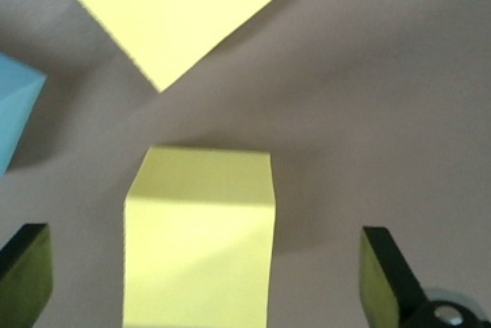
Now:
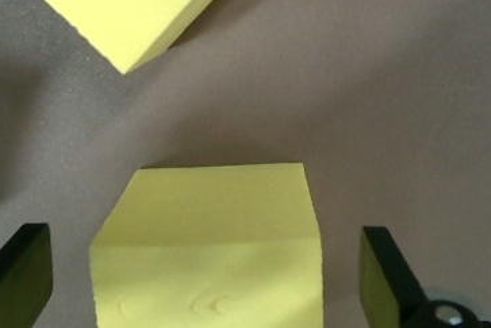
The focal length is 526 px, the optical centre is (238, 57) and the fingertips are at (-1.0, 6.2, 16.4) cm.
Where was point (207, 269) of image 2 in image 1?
[198, 220]
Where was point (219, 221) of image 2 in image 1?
[210, 189]
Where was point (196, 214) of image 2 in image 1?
[194, 183]
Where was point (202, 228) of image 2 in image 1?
[198, 193]
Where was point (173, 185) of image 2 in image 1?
[178, 159]
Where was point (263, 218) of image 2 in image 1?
[238, 190]
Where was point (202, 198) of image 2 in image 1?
[198, 172]
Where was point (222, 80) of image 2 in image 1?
[220, 89]
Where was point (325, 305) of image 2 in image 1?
[273, 258]
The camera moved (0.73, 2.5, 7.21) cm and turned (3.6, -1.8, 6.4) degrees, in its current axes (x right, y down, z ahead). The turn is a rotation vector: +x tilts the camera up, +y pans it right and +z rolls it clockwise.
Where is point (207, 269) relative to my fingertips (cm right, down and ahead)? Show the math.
Same point in image 1: (198, 220)
Lens distortion: small
Corrected for the turn = (198, 220) rotated by (-3.6, 1.8, -6.4) degrees = (235, 259)
Shift in x = 235 − 207 = 28 px
Pixels from centre = 235 − 238 = -3 px
Depth = (focal length × move right − pixels from centre × move ahead) ÷ shift = (526 × 0.73 − (-3) × 7.21) ÷ 28 = (383.98 − (-21.63)) ÷ 28 = 405.61 ÷ 28 = 14.5 cm
Right of the camera = (x − centre x) × depth ÷ focal length = (207 − 238) × 14.5 ÷ 526 = -0.9 cm
Down from the camera = (y − centre y) × depth ÷ focal length = (269 − 57) × 14.5 ÷ 526 = 5.8 cm
From the fingertips = (right, down, depth) − fingertips = (-0.9, 5.8, 14.5) − (-1.0, 6.2, 16.4) = (0.1, -0.4, -1.9) cm
Would closing now pinch that exact spot? yes
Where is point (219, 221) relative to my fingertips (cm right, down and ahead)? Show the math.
Same point in image 1: (210, 189)
Lens distortion: small
Corrected for the turn = (210, 189) rotated by (-3.6, 1.8, -6.4) degrees = (243, 226)
Shift in x = 243 − 219 = 24 px
Pixels from centre = 243 − 238 = 5 px
Depth = (focal length × move right − pixels from centre × move ahead) ÷ shift = (526 × 0.73 − 5 × 7.21) ÷ 24 = (383.98 − 36.05) ÷ 24 = 347.93 ÷ 24 = 14.5 cm
Right of the camera = (x − centre x) × depth ÷ focal length = (219 − 238) × 14.5 ÷ 526 = -0.5 cm
Down from the camera = (y − centre y) × depth ÷ focal length = (221 − 57) × 14.5 ÷ 526 = 4.5 cm
From the fingertips = (right, down, depth) − fingertips = (-0.5, 4.5, 14.5) − (-1.0, 6.2, 16.4) = (0.5, -1.7, -1.9) cm
Would closing now pinch that exact spot? no
